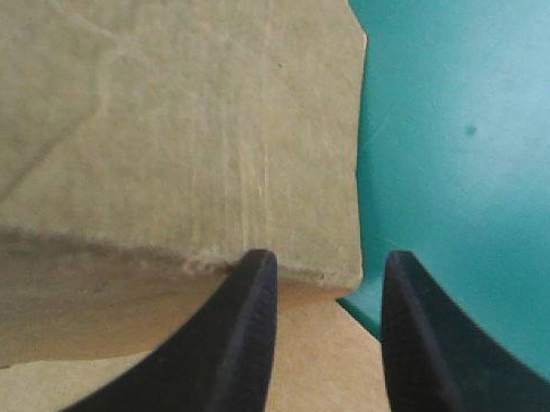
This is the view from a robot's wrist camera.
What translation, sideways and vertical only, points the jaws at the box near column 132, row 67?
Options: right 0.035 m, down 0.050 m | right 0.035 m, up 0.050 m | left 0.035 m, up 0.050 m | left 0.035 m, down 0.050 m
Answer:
left 0.035 m, up 0.050 m
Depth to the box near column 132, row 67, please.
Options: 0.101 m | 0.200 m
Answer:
0.101 m
